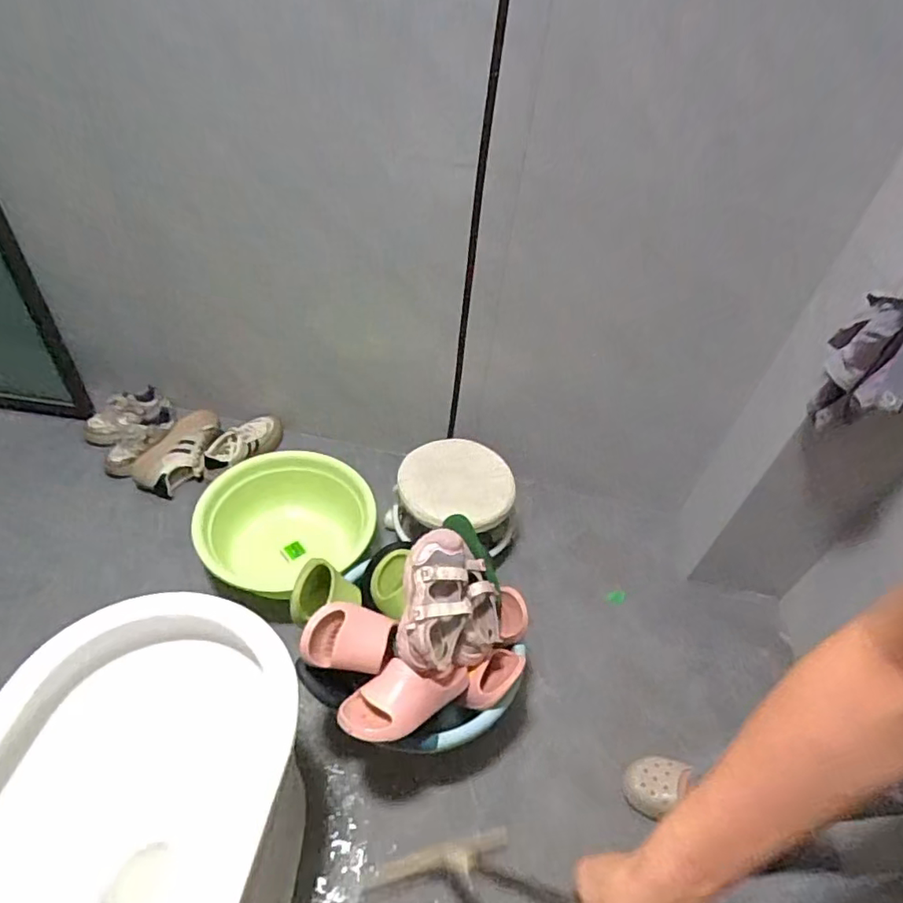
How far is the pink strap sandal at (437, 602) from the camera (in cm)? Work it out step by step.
Edge pixels: (445, 529), (426, 675)
Real size: about 24.6 cm
Apparent size = sqrt((445 - 426)^2 + (675 - 529)^2) = 147 px
Focal length: about 580 px
Distance = focal length * real size / apparent size = 580 * 24.6 / 147 = 97.1 cm
